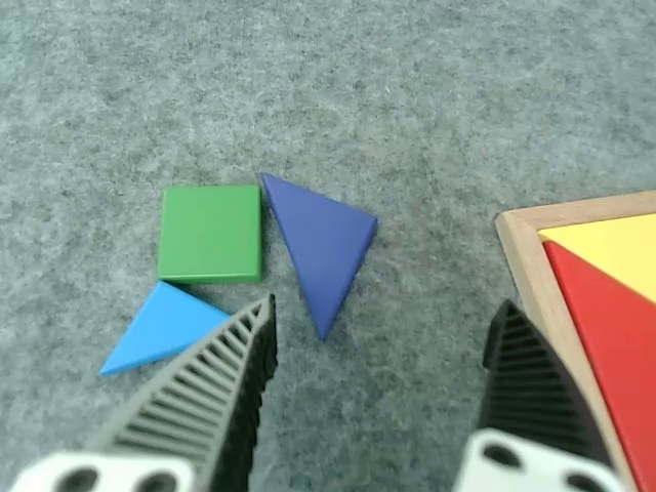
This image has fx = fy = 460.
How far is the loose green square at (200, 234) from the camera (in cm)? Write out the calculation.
Actual size ≈ 3.5 cm
Edge pixels: (159, 234), (262, 234)
Size in pixels = 262 - 159 = 103 px
Depth = focal length · actual size / size in pixels = 460 · 3.5 / 103 = 15.6 cm
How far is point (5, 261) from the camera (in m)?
0.16
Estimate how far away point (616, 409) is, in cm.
14.8
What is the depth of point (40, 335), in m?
0.15
